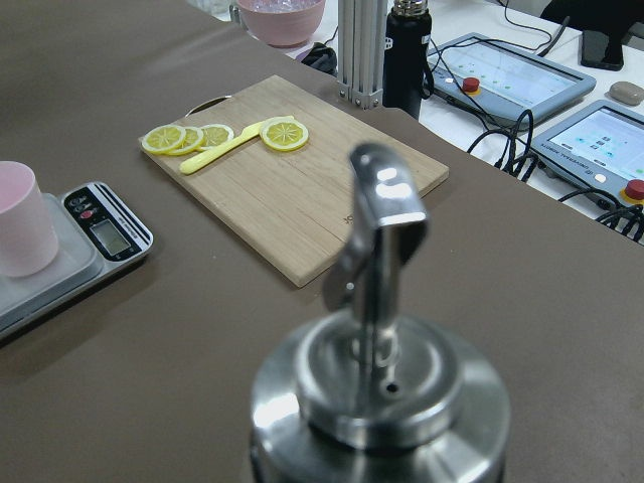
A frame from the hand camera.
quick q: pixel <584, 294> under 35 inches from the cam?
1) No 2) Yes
2)
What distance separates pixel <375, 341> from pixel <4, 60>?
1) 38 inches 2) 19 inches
1)
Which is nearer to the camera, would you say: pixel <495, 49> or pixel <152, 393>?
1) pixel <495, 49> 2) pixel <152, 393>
2)
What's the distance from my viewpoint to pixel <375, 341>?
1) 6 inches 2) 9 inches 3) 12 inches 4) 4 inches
1)
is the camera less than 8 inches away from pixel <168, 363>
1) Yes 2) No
2)
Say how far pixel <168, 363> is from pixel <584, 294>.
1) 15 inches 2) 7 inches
1)
